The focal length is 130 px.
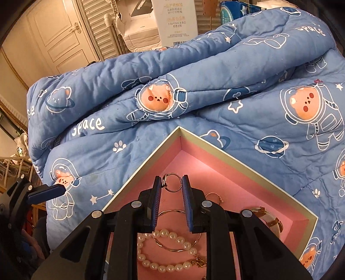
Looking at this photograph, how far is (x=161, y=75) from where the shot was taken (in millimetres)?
172

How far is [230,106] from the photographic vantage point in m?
0.164

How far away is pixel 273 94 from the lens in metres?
0.122

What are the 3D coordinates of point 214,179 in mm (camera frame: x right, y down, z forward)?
(50, 40, 146)

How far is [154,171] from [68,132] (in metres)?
0.181

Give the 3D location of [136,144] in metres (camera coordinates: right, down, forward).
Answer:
(-0.049, -0.001, 0.178)

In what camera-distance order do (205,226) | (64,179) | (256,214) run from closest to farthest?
1. (205,226)
2. (256,214)
3. (64,179)

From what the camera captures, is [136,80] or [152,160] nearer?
[152,160]

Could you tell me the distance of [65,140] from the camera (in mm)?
185

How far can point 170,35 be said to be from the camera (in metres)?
0.289

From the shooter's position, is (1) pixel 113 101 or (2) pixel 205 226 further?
(1) pixel 113 101

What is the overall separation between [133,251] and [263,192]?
0.426 feet

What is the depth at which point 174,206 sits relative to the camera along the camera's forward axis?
138 millimetres

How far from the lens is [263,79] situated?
12.0 centimetres

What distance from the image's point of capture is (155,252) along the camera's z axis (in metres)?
0.112

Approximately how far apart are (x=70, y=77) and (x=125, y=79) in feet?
0.358

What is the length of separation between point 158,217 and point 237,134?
0.150m
